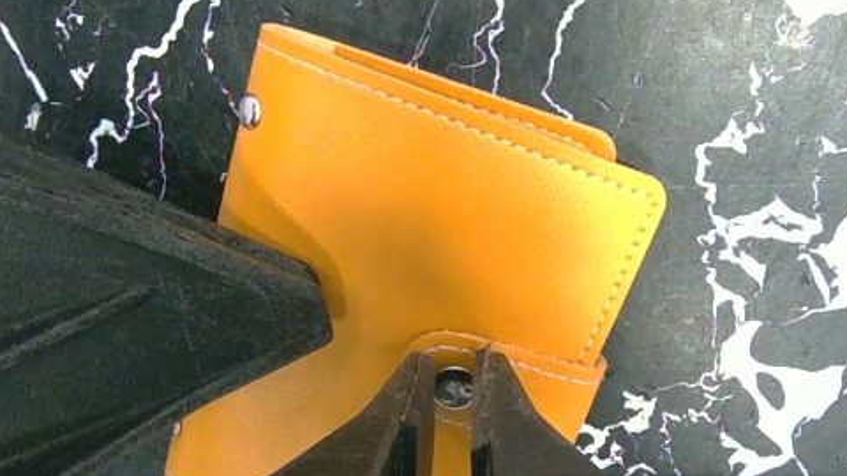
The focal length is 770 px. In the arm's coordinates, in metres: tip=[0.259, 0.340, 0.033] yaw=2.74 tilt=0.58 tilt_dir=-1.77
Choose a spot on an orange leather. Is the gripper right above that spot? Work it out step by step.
Orange leather: pixel (461, 210)
Spot straight below the gripper: (453, 365)
Error right in the picture ~ 0.002 m
Error up in the picture ~ 0.031 m
Picture right, in the arm's axes = (cos(yaw), sin(yaw)) = (cos(2.74), sin(2.74)) = (-0.920, 0.391)
Picture up, in the arm's axes = (-sin(yaw), cos(yaw)) = (-0.391, -0.920)
Move = error right * picture right + error up * picture up = 0.002 * (-0.920, 0.391) + 0.031 * (-0.391, -0.920) = (-0.014, -0.028) m
New position = tip + move = (0.259, 0.340) + (-0.014, -0.028) = (0.245, 0.312) m
Length of the move = sqrt((-0.014)**2 + (-0.028)**2) = 0.031 m
Lined up (within 0.02 m)? 0.031 >= 0.02, so no
